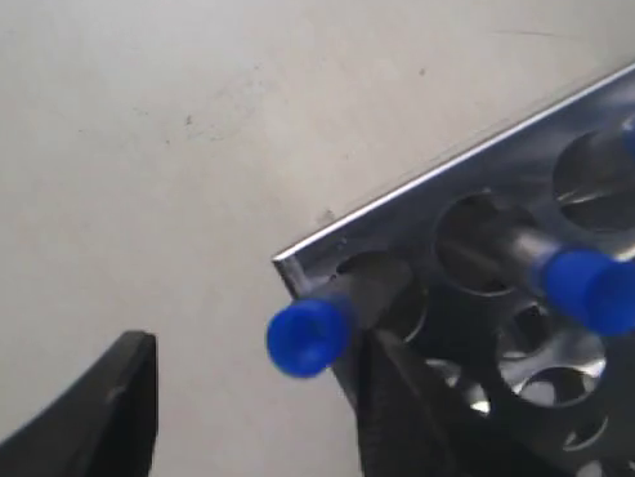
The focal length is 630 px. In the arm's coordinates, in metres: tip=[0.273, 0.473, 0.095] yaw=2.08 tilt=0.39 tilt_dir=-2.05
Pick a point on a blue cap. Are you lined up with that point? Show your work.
Blue cap: pixel (603, 292)
Spot straight below the gripper: (321, 290)
Offset right in the picture: about 0.054 m
Offset up in the picture: about 0.021 m
Picture right, in the arm's axes = (cos(yaw), sin(yaw)) = (cos(2.08), sin(2.08)) = (-0.487, 0.873)
Picture up, in the arm's axes = (-sin(yaw), cos(yaw)) = (-0.873, -0.487)
Move = offset right * picture right + offset up * picture up = 0.054 * (-0.487, 0.873) + 0.021 * (-0.873, -0.487) = (-0.045, 0.037) m
Target = tip + move = (0.273, 0.473) + (-0.045, 0.037) = (0.228, 0.510) m
Distance to move = sqrt((-0.045)^2 + 0.037^2) = 0.058 m
Lined up (within 0.02 m)? 0.058 >= 0.02, so no
